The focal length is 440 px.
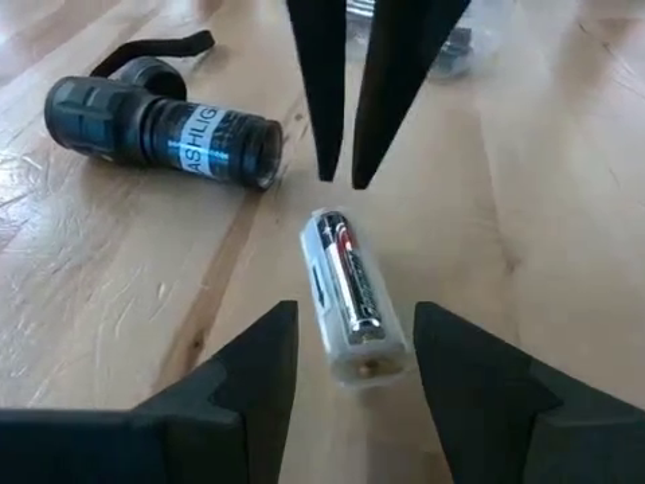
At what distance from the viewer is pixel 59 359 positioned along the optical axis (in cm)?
12.4

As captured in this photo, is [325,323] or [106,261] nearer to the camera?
[325,323]

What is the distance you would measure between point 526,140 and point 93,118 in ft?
0.602

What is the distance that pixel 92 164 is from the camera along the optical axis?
0.191m

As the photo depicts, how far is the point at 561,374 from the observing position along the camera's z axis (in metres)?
0.069

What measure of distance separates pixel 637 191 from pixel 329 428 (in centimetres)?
15.1

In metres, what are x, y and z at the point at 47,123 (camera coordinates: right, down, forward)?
(-0.113, -0.049, 0.175)

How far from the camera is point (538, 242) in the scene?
15.3 centimetres

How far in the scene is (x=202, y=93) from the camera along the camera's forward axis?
236mm

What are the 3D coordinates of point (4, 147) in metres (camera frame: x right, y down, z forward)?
(-0.152, -0.045, 0.204)

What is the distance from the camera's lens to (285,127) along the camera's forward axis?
210mm

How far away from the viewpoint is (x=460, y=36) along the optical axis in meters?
0.252

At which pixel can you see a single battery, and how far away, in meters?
[352,274], 0.119 meters

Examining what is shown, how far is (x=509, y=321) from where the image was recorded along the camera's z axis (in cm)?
13.0

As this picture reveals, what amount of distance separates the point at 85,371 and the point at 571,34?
32.3 centimetres

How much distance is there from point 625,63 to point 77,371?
30.5 centimetres

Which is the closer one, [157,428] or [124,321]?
[157,428]

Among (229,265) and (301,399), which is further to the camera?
(229,265)
